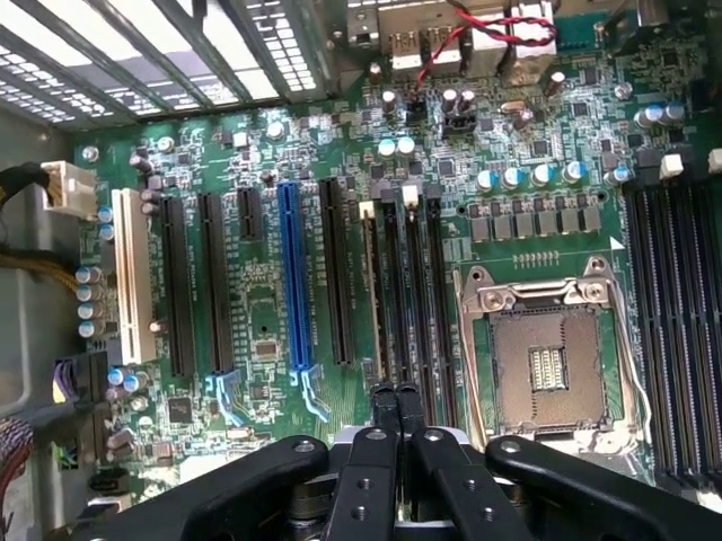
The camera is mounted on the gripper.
Q1. Which is nearer in depth, point (574,515) or point (132,319)?
A1. Point (574,515)

Q2. What's the range from the camera to the empty metal-framed processor socket seen at (549,366), in centimeters?
A2. Roughly 20.8 centimeters

Q3. I'd like the distance from the camera to point (459,477). [centimeters]
A3. Roughly 8.8 centimeters

Q4. Say whether point (298,387) sits closer to the lens than point (29,50) does. Reply YES or NO.
A4. NO

Q5. Measure the straight-line distance from point (604,257) to the empty metal-framed processor socket seen at (549,366). [centimeters]
A5. Roughly 5.7 centimeters

Q6. How far is point (459,477) from point (574,515), in centimeters?
A6. Roughly 2.4 centimeters

